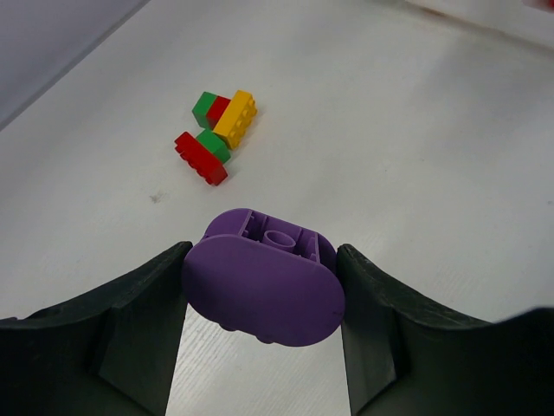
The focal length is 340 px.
Question: Depth of the spot at pixel (463,121) from the viewer?
Options: 17.6 centimeters | 83.5 centimeters | 38.4 centimeters | 8.1 centimeters
Answer: 38.4 centimeters

Question: Which one is deeper in the image, the spot at pixel (248,367) or the spot at pixel (385,178)?
Options: the spot at pixel (385,178) | the spot at pixel (248,367)
Answer: the spot at pixel (385,178)

Question: I need the actual distance from the spot at pixel (463,121) to the spot at pixel (248,367), not the on-screen one.
Options: 35.3 centimeters | 21.6 centimeters
Answer: 35.3 centimeters

